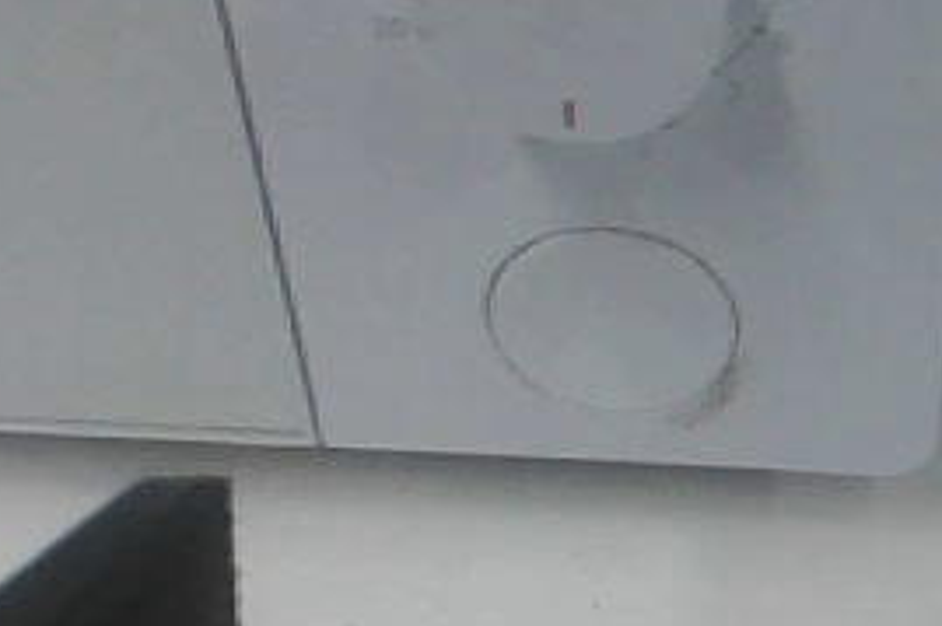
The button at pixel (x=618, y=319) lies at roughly 0.245 meters from the camera.
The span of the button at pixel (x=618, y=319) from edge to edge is 0.036 meters.
